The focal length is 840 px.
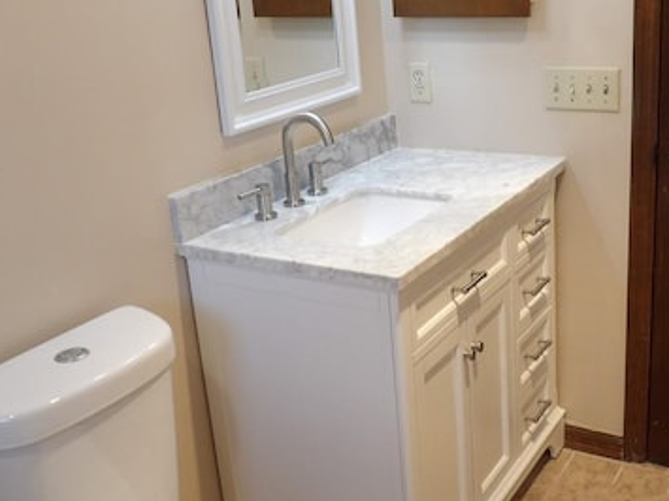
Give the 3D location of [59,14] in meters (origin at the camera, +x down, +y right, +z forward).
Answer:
(-0.42, -0.48, 1.54)

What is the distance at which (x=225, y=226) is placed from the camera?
6.25 ft

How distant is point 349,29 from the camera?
2229 millimetres

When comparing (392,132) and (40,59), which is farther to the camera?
(392,132)

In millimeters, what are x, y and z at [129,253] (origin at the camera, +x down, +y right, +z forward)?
(4, -403, 1739)

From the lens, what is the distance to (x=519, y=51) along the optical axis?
2.18 meters

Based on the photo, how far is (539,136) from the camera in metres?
2.23

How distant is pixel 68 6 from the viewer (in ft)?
5.11

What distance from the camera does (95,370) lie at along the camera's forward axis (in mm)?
1464

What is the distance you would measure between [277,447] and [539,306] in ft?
2.64

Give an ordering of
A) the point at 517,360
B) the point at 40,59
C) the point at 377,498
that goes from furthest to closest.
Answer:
the point at 517,360 > the point at 377,498 > the point at 40,59

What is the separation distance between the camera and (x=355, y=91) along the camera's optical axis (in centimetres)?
228

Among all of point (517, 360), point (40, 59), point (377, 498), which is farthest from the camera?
point (517, 360)

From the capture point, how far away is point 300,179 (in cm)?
212

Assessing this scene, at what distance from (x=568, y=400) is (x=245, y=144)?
1.23m

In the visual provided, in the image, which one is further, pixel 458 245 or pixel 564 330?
pixel 564 330

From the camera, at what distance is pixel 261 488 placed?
198 centimetres

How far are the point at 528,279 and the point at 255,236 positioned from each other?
0.75 meters

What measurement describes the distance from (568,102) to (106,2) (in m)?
1.16

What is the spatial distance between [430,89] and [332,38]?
1.09ft

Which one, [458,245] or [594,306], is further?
[594,306]

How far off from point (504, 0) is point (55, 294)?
1275mm

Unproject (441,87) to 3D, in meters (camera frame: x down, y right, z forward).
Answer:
(-0.46, 0.30, 2.34)
